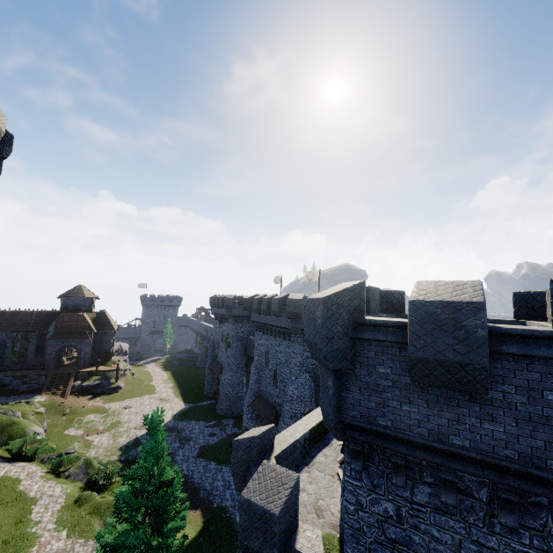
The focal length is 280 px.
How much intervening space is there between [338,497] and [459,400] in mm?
7661

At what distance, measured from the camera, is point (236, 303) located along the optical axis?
4321 cm

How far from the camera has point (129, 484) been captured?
12.3 m

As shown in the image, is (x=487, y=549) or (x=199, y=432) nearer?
(x=487, y=549)

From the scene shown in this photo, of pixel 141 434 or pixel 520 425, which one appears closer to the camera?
pixel 520 425

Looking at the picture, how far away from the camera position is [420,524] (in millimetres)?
6483

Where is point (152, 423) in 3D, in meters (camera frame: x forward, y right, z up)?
(12.67, -5.58, -6.65)

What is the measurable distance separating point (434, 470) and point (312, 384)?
19.8 m

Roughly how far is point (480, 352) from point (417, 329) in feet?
3.70

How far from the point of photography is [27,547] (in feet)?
52.1

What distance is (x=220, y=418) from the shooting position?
1560 inches

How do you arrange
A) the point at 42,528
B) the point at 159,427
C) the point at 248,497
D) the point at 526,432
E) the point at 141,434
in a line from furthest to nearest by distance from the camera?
the point at 141,434
the point at 42,528
the point at 159,427
the point at 248,497
the point at 526,432

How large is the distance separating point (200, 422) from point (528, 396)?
132 ft

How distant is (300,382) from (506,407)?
68.3 ft

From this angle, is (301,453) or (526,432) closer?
(526,432)

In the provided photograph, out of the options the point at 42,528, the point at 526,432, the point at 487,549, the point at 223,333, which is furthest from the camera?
the point at 223,333

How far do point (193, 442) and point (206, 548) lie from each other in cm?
1504

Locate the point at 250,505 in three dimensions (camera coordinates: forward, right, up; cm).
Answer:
(815, -76, -665)

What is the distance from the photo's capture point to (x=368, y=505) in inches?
280

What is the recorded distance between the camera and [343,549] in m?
7.69

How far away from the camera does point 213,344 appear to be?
5016 centimetres

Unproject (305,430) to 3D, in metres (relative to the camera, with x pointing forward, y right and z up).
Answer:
(13.90, 1.43, -7.63)

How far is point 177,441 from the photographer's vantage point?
3265cm
